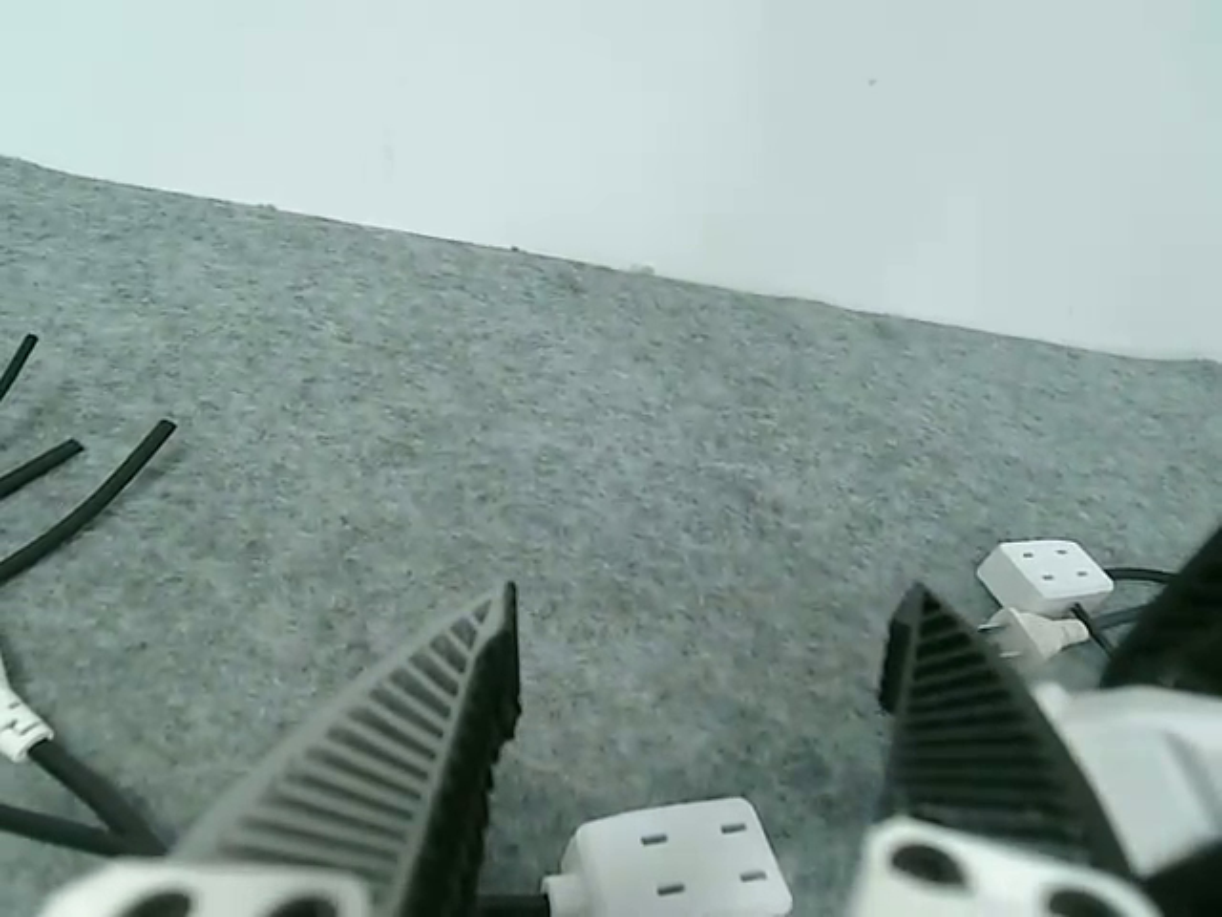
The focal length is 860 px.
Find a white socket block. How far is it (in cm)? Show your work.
Pixel: (663, 862)
Edges: (564, 856), (774, 856)
Size in the image = 774 - 564 = 210 px
Actual size ≈ 5.0 cm
Depth = focal length * actual size / size in the image = 860 * 5.0 / 210 = 20.5 cm
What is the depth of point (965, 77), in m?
0.449
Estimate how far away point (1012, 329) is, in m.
0.567
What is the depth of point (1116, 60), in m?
0.458
